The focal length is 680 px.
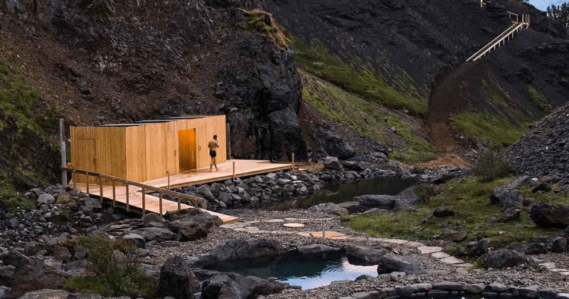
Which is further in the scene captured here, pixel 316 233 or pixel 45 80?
pixel 45 80

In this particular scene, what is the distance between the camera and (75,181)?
30328mm

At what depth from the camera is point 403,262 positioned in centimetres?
1864

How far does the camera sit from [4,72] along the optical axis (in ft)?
116

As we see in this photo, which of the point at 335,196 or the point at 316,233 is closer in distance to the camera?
the point at 316,233

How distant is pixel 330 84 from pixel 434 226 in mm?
42500

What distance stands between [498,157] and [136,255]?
53.1 feet

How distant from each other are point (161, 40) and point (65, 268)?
28.9m

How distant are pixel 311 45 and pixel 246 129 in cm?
3022

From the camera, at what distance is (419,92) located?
239 feet

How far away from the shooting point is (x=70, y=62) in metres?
40.5

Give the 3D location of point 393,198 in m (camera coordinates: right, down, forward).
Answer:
(5.30, 2.37, 33.25)

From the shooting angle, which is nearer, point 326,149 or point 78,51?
point 78,51

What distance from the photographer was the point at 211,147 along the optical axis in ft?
116

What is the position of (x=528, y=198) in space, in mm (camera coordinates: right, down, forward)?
(8296, 1679, 23250)

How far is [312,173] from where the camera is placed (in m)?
42.2

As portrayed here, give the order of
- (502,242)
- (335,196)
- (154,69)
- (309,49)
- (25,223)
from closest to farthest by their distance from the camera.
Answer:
1. (502,242)
2. (25,223)
3. (335,196)
4. (154,69)
5. (309,49)

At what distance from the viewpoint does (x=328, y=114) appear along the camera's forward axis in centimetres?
5478

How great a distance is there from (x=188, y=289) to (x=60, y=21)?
103 feet

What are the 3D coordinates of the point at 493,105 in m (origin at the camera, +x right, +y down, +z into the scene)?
(22.18, -4.65, 72.75)

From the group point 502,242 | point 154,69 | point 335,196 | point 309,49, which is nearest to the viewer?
point 502,242

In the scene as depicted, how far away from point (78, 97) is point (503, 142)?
40.4 meters

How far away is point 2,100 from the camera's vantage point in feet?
107
